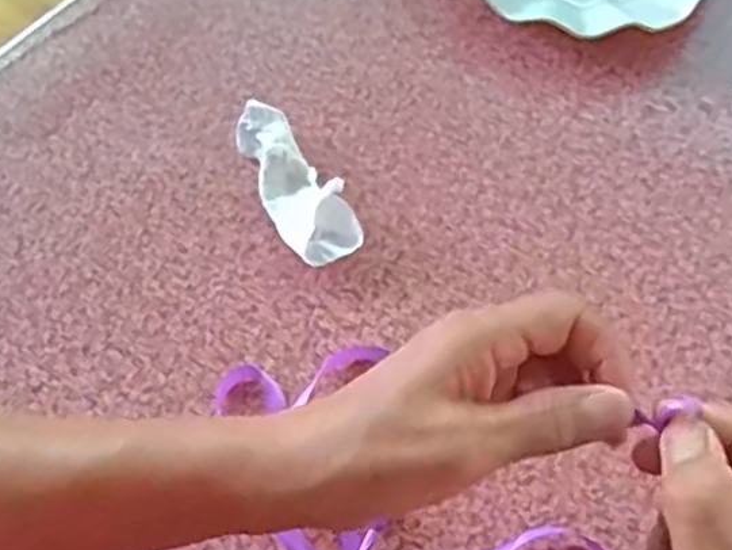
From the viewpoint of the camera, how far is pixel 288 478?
27.1cm

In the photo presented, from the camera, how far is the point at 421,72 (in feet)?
1.597

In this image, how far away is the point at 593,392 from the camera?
0.924 feet

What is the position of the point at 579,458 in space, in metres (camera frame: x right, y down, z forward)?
(0.101, 0.087, 0.378)

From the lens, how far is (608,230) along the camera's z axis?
1.425 ft

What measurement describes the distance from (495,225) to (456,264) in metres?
0.034

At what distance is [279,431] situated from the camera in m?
0.280

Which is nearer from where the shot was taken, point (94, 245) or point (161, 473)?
point (161, 473)

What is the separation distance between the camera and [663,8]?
0.490 m

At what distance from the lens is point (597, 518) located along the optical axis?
0.365 m

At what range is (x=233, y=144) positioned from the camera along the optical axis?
46.3 centimetres

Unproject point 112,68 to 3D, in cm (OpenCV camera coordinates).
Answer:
(-15.6, -12.7, 48.7)

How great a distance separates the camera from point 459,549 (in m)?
0.359

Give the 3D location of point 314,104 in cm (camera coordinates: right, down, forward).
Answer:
(-3.1, -10.1, 47.6)

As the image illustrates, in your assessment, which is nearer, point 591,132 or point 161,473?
point 161,473

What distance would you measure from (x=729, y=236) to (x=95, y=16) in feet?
1.321

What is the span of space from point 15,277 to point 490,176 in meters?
0.268

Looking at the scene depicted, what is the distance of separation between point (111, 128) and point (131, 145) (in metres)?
0.019

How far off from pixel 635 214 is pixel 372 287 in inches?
5.91

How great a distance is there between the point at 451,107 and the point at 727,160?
0.158m
